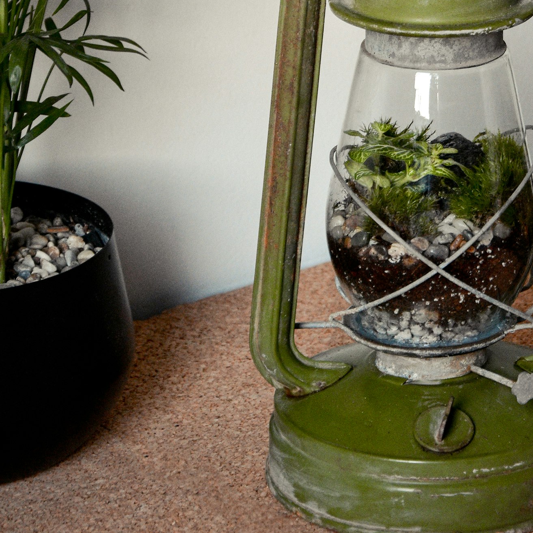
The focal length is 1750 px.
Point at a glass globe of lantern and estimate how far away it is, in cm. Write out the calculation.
Position in the image: (431, 194)
Edge pixels: (426, 352), (436, 42)
Size in the image = √((436 − 426)² + (352 − 42)²) = 310 px
Actual size ≈ 13.7 cm
Depth = focal length × actual size ÷ size in the image = 1750 × 13.7 ÷ 310 = 77.3 cm
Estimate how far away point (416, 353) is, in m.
0.782
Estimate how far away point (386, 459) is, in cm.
75.4
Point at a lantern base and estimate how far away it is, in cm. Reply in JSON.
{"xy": [416, 485], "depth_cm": 75.3}
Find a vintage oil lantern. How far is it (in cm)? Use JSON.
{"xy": [437, 214], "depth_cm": 76.3}
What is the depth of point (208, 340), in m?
0.942
